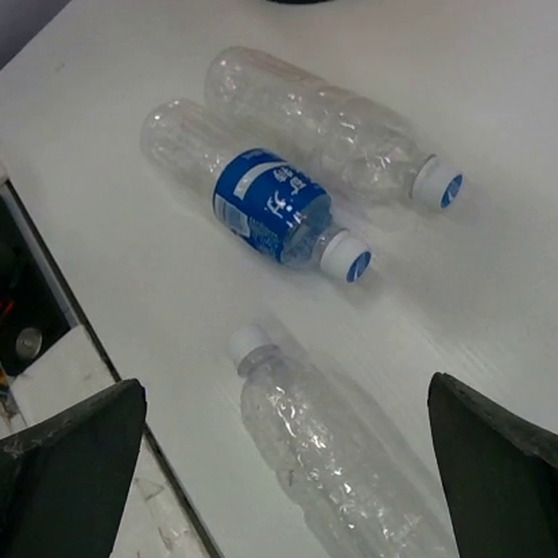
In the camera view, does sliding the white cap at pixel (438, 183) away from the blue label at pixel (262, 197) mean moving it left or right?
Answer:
right
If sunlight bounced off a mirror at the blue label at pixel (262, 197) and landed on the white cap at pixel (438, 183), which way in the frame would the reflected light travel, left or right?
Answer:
right
